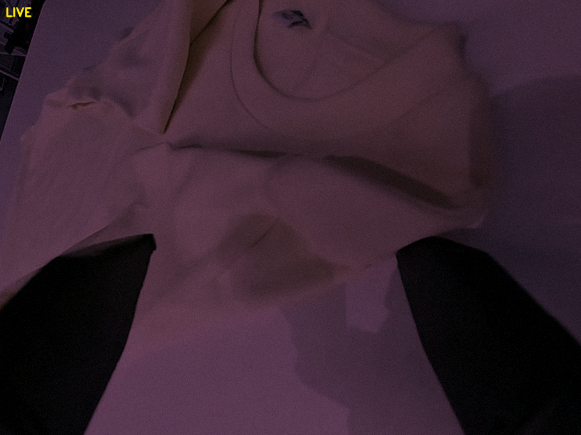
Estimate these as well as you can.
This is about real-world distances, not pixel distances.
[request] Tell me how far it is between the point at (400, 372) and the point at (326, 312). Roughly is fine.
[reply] 33 mm
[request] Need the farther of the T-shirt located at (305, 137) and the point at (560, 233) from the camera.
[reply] the T-shirt located at (305, 137)
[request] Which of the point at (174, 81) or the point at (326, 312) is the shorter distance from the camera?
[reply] the point at (326, 312)
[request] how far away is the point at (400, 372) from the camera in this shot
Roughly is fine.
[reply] 98 mm
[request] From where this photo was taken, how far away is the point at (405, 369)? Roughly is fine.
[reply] 97 mm
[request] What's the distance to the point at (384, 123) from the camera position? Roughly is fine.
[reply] 102 mm
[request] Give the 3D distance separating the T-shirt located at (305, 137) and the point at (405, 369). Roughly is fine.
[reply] 96 mm
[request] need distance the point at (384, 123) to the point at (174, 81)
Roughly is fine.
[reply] 140 mm
